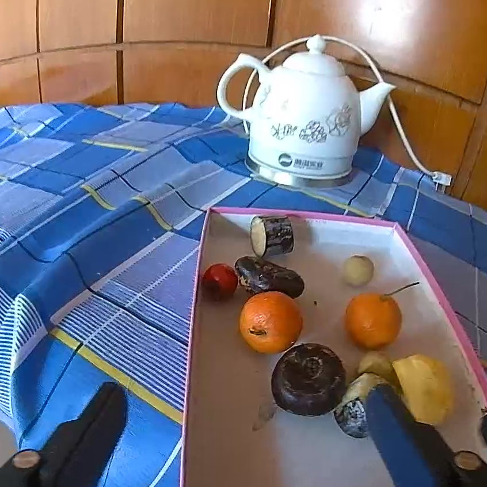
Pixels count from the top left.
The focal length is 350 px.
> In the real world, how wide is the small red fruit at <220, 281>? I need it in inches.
roughly 1.0 in
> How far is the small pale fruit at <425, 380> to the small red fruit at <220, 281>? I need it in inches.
roughly 6.1 in
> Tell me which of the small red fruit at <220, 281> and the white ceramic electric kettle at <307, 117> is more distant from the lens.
the white ceramic electric kettle
